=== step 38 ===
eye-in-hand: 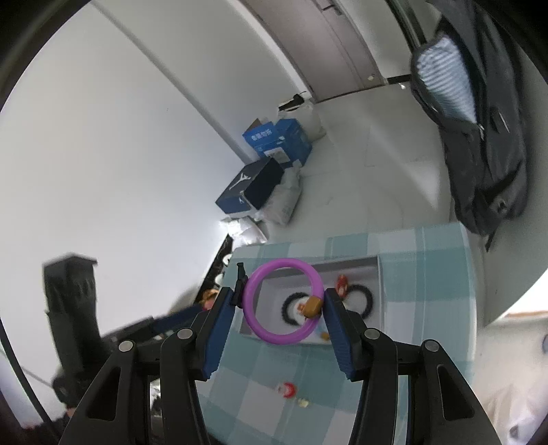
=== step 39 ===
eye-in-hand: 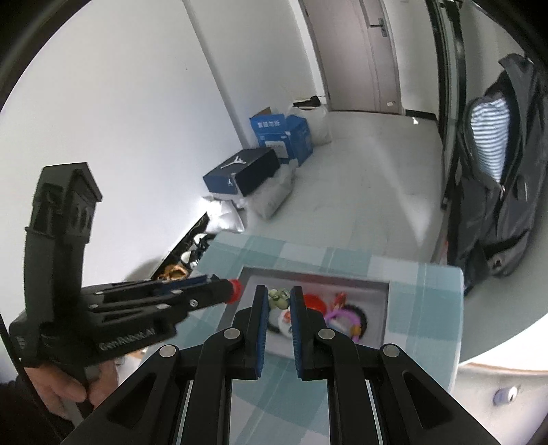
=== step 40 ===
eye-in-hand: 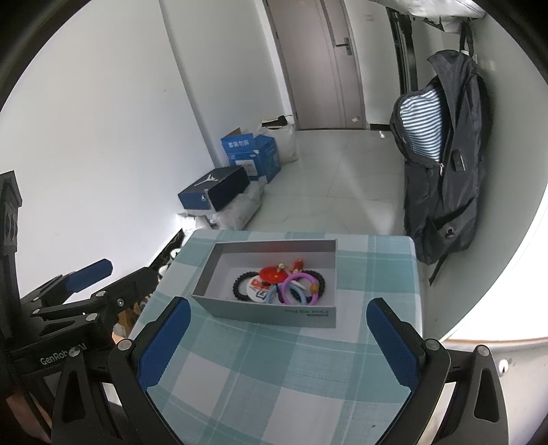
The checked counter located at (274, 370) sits 22.0 cm from the camera.
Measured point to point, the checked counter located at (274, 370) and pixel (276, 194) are 117.5 cm apart.
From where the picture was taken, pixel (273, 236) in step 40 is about 38.7 cm away.
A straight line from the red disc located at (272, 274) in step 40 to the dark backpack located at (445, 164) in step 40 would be 36.5 cm long.
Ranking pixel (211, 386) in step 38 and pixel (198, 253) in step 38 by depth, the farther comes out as pixel (198, 253) in step 38.
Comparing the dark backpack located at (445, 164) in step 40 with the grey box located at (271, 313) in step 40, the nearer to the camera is the grey box.
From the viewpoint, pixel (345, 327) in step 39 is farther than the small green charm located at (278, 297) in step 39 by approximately 10.0 cm.
